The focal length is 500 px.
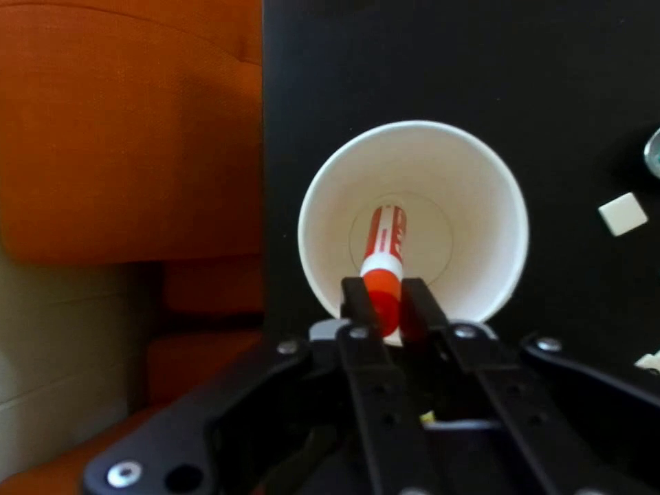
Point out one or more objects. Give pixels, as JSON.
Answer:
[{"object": "red-and-white marker", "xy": [386, 236]}]

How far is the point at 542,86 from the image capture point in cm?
30.7

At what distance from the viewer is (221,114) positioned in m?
0.477

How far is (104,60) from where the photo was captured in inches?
15.60

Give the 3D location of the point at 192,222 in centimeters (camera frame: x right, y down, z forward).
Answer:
(-13.0, -2.4, 46.9)

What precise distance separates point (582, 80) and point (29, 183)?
39.4 centimetres

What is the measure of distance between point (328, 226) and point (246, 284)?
0.382 meters

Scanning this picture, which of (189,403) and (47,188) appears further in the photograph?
(47,188)

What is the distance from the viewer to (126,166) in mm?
411

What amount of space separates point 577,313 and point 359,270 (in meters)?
0.136

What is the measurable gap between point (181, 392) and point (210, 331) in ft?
0.265

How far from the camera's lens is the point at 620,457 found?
0.343 feet

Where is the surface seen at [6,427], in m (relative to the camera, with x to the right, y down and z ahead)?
(-0.296, 0.165, 0.441)

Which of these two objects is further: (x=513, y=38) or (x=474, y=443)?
(x=513, y=38)

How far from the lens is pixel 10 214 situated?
1.272 feet

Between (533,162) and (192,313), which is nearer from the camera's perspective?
(533,162)

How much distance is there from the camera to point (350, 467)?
0.086 m

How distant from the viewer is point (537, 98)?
307mm
